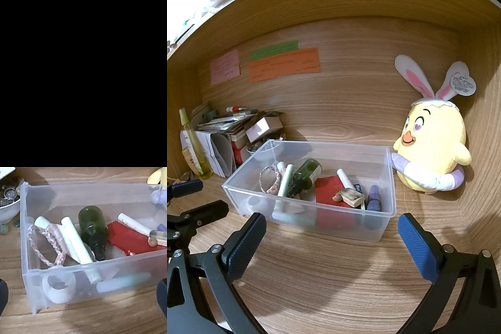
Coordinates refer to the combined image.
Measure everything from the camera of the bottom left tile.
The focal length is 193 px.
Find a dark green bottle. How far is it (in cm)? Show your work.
Pixel: (94, 230)
Edges: (80, 235), (108, 231)
Apparent size = √((108 - 80)² + (235 - 231)²) = 28 px
Physical size ≈ 4.0 cm
Depth = focal length × physical size / apparent size = 193 × 4.0 / 28 = 27.6 cm
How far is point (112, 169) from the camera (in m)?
0.399
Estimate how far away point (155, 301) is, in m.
0.227
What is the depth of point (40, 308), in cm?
20.3
